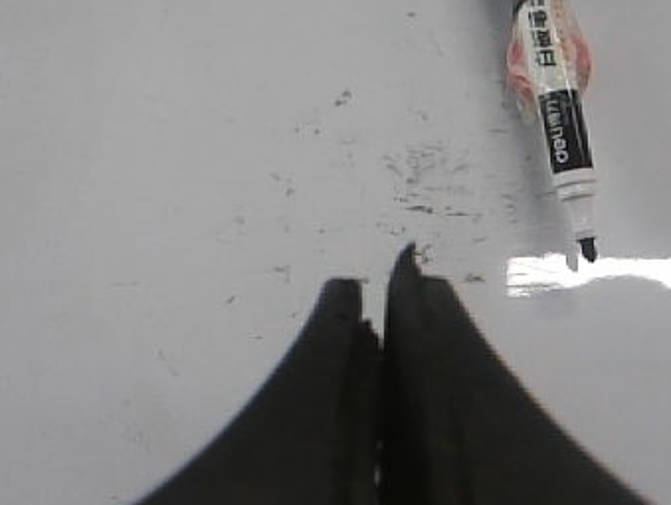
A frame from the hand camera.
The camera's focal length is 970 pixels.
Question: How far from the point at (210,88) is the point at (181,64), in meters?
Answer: About 0.015 m

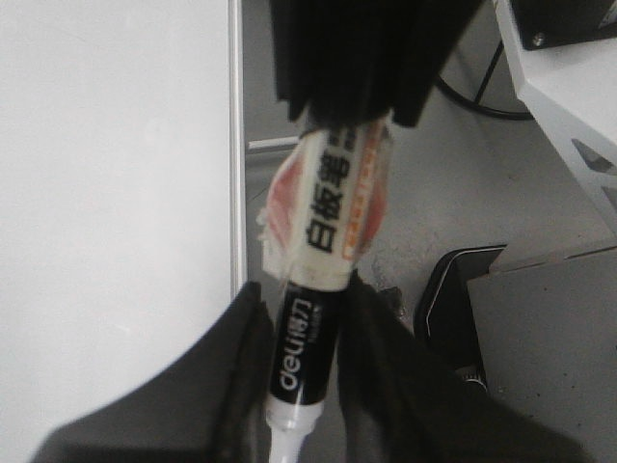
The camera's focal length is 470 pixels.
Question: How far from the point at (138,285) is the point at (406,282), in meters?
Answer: About 0.776 m

